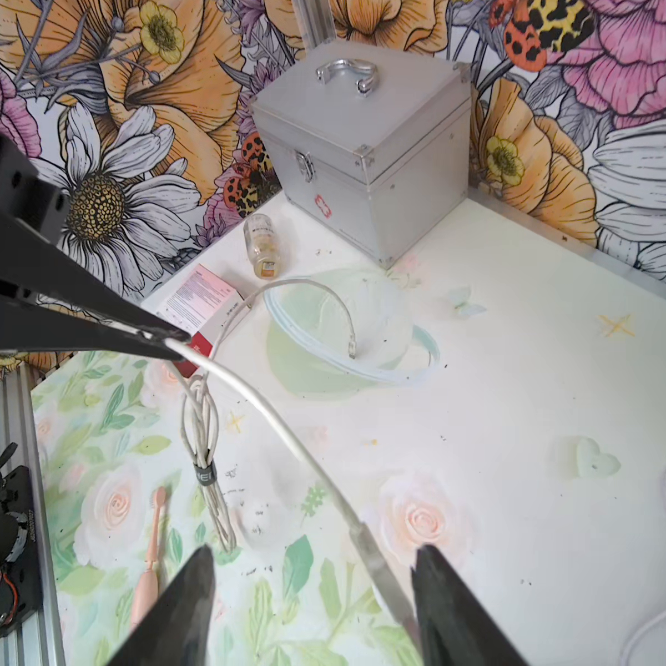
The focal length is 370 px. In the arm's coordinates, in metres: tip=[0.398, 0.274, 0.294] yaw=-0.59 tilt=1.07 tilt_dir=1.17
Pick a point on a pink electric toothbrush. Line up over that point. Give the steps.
Pink electric toothbrush: at (144, 593)
Where the gripper would land: (421, 593)
Error right in the image ≈ -0.272 m
Error up in the image ≈ -0.002 m
Image right, in the arm's axes = (cos(yaw), sin(yaw)) = (cos(-0.59), sin(-0.59)) = (0.831, -0.556)
Image up, in the arm's axes = (-sin(yaw), cos(yaw)) = (0.556, 0.831)
Move = error right × image right + error up × image up = -0.272 × (0.831, -0.556) + (-0.002) × (0.556, 0.831) = (-0.227, 0.150) m
Target = tip + move = (0.398, 0.274) + (-0.227, 0.150) = (0.171, 0.424) m
Distance to move = √((-0.227)² + 0.150²) = 0.272 m
Already lined up (within 0.02 m)? 0.272 ≥ 0.02, so no
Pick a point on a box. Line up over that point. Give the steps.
Box: at (363, 116)
Where the gripper would land: (421, 593)
Error right in the image ≈ 0.011 m, after correcting for the viewing angle (in raw pixels, the point is left of the landing spot)
Error up in the image ≈ 0.415 m
Image right, in the arm's axes = (cos(yaw), sin(yaw)) = (cos(-0.59), sin(-0.59)) = (0.831, -0.556)
Image up, in the arm's axes = (-sin(yaw), cos(yaw)) = (0.556, 0.831)
Move = error right × image right + error up × image up = 0.011 × (0.831, -0.556) + 0.415 × (0.556, 0.831) = (0.240, 0.339) m
Target = tip + move = (0.398, 0.274) + (0.240, 0.339) = (0.638, 0.613) m
Distance to move = √(0.240² + 0.339²) = 0.415 m
Already lined up (within 0.02 m)? 0.415 ≥ 0.02, so no
